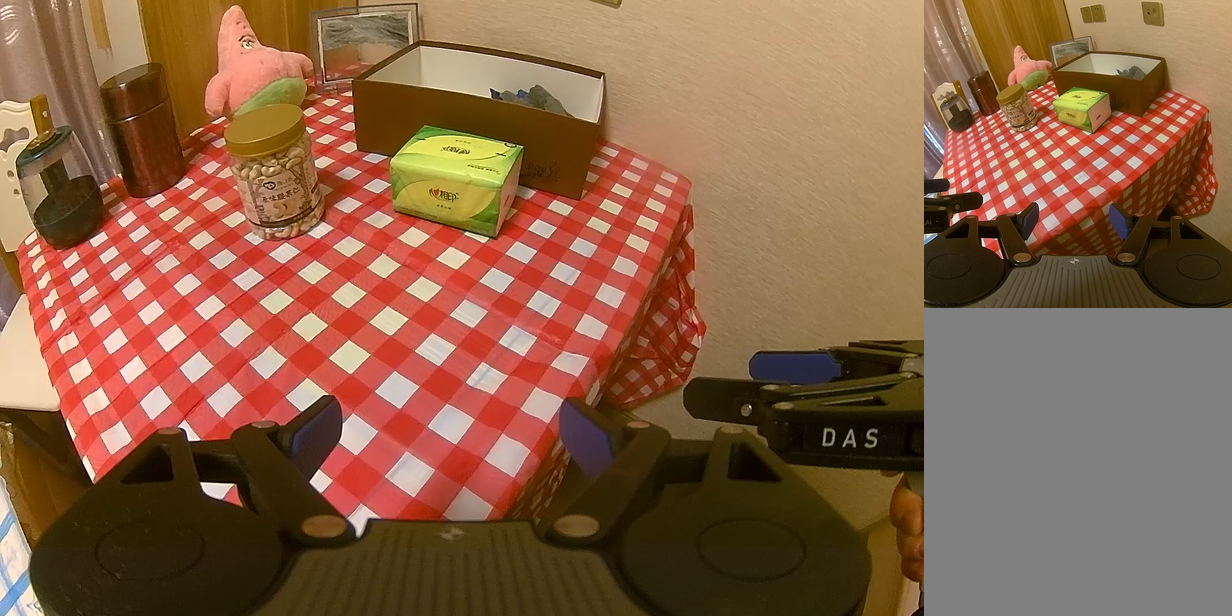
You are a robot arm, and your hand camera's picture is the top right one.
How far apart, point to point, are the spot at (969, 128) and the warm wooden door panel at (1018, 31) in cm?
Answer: 54.5 centimeters.
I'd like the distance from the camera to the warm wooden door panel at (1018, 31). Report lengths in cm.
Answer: 70.8 centimeters.
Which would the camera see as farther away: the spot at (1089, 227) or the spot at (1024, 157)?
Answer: The spot at (1024, 157).
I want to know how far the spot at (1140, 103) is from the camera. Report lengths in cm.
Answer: 45.8 centimeters.
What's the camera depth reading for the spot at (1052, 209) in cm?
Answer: 33.8 centimeters.
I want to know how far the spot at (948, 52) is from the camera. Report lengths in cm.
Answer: 106.6 centimeters.
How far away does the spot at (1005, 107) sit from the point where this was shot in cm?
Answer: 50.6 centimeters.
